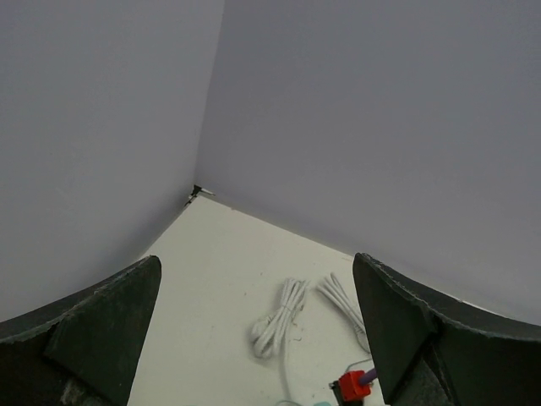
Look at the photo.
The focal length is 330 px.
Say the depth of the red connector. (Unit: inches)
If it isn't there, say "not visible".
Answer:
10.3 in.
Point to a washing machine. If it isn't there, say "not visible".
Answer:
not visible
